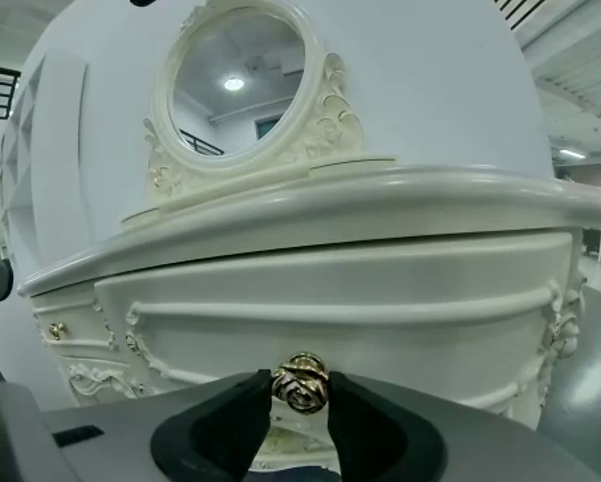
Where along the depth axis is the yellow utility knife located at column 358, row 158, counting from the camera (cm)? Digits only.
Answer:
Yellow utility knife not visible.
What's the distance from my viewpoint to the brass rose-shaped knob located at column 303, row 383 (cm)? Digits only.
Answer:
8.2
